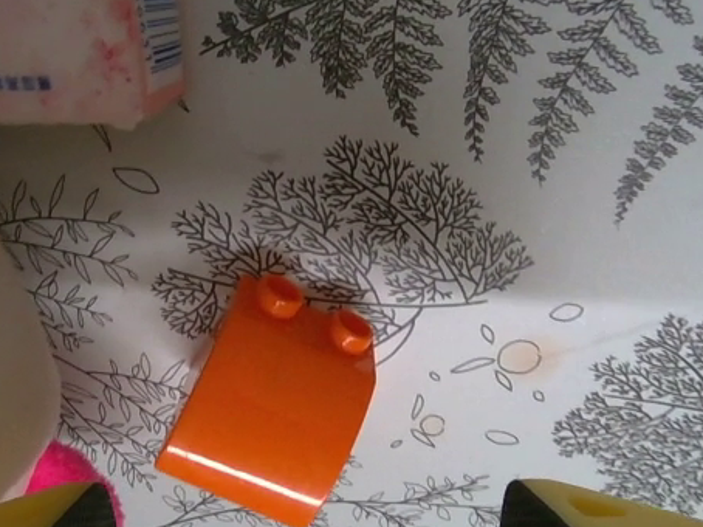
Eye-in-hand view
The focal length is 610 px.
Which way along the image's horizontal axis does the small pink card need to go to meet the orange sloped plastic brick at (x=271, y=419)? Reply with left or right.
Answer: Right.
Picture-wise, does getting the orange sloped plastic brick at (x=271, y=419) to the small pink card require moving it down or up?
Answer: Up.
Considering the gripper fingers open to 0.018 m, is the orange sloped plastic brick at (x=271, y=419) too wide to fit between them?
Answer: Yes.
